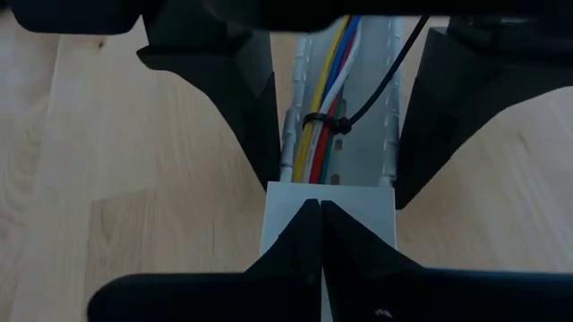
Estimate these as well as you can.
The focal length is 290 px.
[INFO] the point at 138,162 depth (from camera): 18.1 cm
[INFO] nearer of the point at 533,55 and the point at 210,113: the point at 533,55
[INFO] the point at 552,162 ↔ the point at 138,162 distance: 23.0 cm
